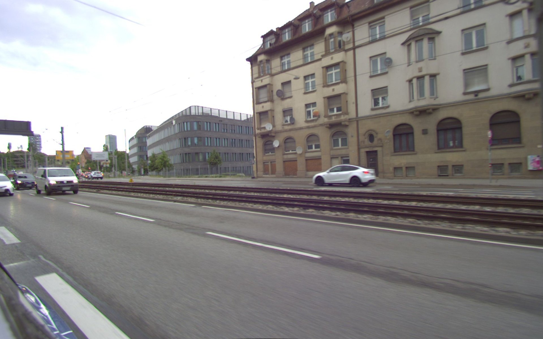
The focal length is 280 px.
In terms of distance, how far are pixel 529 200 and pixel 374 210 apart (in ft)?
18.6

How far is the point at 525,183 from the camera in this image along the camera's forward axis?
18.9 meters

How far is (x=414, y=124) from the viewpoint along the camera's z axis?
83.0 feet

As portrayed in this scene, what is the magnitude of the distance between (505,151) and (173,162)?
6601 centimetres

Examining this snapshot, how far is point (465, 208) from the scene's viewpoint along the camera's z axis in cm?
833

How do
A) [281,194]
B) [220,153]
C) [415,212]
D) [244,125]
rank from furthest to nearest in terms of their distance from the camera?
[244,125]
[220,153]
[281,194]
[415,212]

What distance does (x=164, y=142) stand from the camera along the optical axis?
77704 mm

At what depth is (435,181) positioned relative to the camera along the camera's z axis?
22617 mm

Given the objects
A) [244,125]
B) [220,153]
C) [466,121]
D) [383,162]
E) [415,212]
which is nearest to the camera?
[415,212]

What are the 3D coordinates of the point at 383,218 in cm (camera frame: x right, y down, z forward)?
(316, 132, 768)

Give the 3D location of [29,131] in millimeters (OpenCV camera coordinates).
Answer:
(-25867, -3911, 30723)

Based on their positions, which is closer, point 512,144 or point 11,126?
point 512,144

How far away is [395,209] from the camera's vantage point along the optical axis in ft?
30.1

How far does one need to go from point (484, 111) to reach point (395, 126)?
6.67 meters

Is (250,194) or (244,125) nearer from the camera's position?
(250,194)

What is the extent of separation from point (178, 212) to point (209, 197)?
16.6 ft

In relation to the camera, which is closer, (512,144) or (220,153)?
(512,144)

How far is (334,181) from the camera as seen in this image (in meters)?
20.9

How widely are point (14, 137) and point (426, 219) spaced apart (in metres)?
38.0

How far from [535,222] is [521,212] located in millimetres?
586

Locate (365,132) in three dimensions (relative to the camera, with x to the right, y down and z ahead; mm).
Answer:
(9821, -3494, 28121)

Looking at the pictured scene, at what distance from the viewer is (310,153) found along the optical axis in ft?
106

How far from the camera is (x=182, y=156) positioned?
2672 inches
